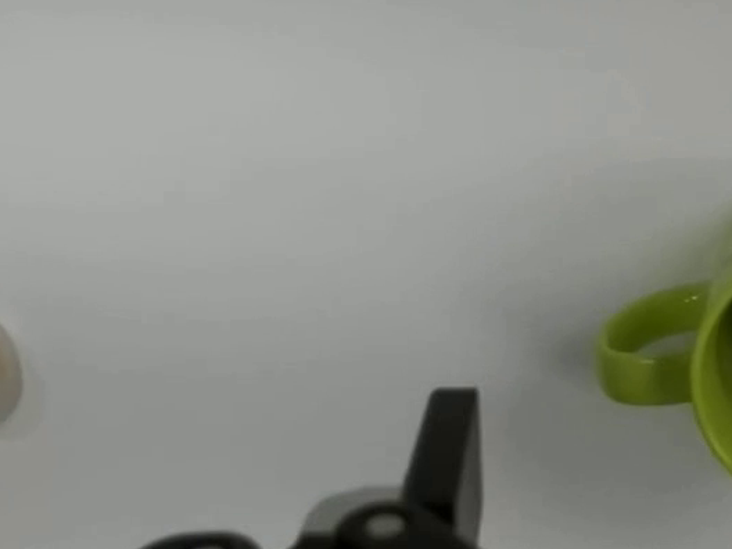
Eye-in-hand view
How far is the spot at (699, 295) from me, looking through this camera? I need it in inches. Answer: about 13.3 in
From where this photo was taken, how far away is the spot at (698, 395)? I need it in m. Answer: about 0.270 m
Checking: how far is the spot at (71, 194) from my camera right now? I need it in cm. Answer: about 45.5 cm
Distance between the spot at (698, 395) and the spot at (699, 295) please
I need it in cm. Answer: about 7.5 cm
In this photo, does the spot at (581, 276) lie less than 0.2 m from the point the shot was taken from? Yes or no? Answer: no
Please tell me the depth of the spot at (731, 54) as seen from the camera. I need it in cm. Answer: about 32.7 cm
